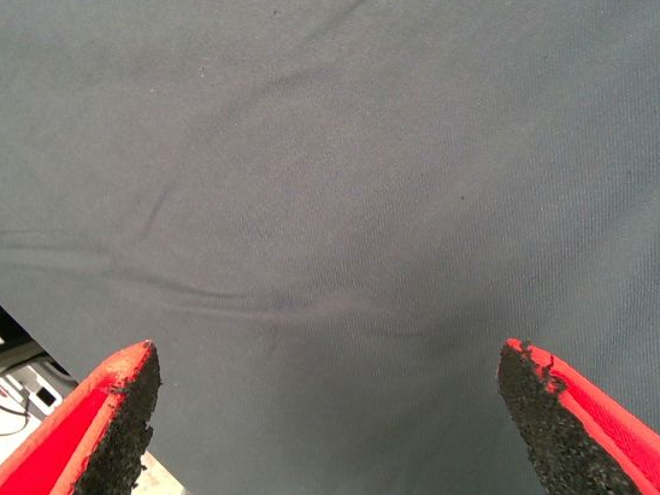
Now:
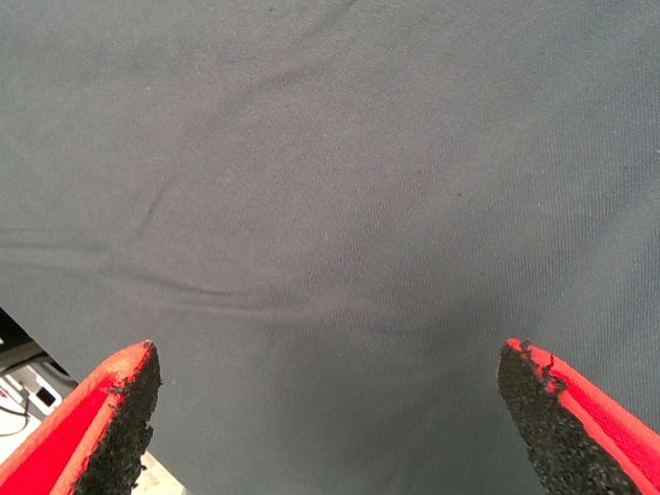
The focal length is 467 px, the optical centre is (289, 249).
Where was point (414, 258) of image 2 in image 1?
[417, 261]
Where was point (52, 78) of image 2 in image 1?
[55, 80]
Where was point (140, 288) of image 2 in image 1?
[142, 290]
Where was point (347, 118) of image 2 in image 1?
[350, 121]
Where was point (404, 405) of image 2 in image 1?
[406, 407]
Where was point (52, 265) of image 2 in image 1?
[54, 266]
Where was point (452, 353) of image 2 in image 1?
[454, 356]
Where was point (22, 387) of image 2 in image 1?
[22, 386]
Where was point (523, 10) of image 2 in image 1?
[527, 14]
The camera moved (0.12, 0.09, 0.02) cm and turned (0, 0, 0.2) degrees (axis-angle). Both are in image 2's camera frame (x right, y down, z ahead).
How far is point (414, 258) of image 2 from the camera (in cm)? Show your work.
In image 1: (417, 261)
Lens distortion: small
Corrected for the turn = (417, 261) rotated by (0, 0, -0.2) degrees = (417, 261)
Parallax in x = 417 - 414 = 3 px, too small to triangulate
Estimated depth ≈ 18.9 cm
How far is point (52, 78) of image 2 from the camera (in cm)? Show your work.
In image 1: (55, 80)
Lens distortion: small
Corrected for the turn = (55, 80) rotated by (0, 0, -0.2) degrees = (54, 81)
Parallax in y = 81 - 78 = 3 px, too small to triangulate
Estimated depth ≈ 19.9 cm
